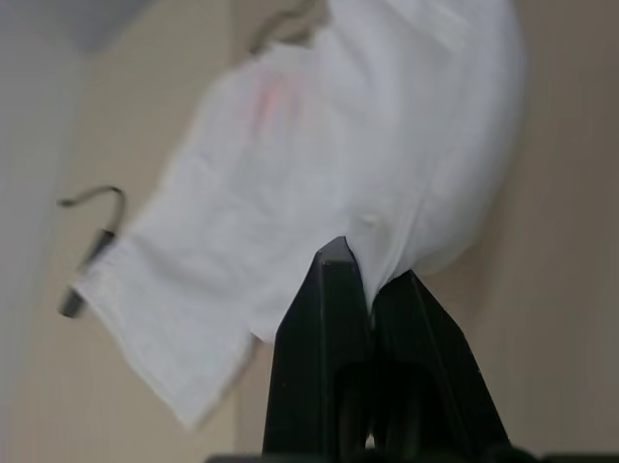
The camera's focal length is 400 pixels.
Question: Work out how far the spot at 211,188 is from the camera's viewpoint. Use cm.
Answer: About 37.2 cm from the camera.

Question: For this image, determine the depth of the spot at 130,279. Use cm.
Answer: 39.7 cm from the camera.

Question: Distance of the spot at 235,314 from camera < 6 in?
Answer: Nope.

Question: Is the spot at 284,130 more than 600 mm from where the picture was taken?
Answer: Nope.

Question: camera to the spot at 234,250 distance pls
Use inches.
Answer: Looks like 12.6 in.

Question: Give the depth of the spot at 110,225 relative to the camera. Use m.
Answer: Roughly 0.487 m from the viewpoint.

